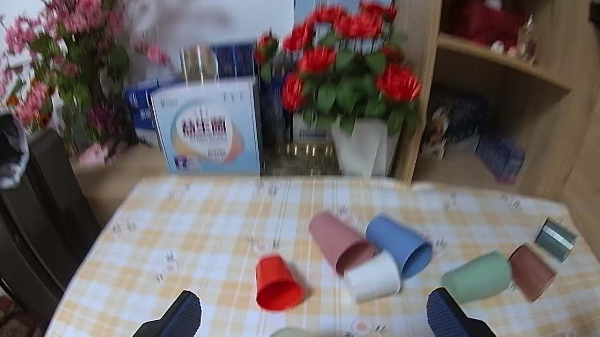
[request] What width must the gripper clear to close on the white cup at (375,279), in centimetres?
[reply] 7.7cm.
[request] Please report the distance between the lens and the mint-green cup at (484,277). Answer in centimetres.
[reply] 35.8cm.
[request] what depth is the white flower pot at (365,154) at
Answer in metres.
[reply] 0.593m.
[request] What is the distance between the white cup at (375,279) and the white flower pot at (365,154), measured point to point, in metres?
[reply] 0.311m.
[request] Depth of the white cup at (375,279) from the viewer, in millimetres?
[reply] 372mm.
